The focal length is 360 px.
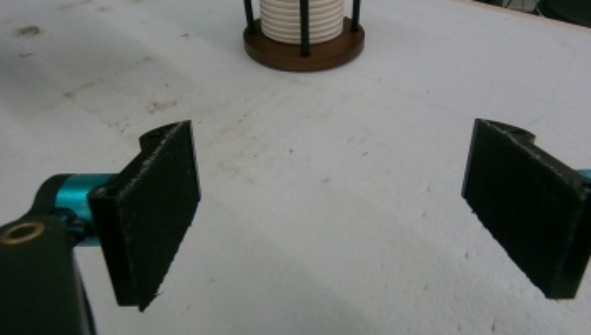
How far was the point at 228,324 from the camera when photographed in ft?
0.479

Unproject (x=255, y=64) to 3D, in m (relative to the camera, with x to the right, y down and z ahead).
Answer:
(-0.033, -0.085, 0.297)

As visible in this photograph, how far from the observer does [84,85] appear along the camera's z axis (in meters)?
0.279

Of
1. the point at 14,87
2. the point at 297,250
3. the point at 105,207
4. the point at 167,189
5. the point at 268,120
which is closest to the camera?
the point at 105,207

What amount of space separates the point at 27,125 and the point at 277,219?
0.189m

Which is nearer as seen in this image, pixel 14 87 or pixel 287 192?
pixel 287 192

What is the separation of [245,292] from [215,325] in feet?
0.057

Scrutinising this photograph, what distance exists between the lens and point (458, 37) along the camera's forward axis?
12.70 inches

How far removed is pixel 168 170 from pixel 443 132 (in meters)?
0.187

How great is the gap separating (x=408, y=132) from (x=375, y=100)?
0.129ft

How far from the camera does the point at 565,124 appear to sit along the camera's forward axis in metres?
0.230

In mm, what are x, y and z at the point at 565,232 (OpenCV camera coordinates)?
(54, 13, 72)

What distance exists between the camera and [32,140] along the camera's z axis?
0.763ft

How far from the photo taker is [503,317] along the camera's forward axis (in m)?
0.144

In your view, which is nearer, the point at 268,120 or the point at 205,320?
the point at 205,320

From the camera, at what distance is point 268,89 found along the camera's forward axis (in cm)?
26.9

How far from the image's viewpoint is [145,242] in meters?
0.078

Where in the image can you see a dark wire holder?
[303, 44]
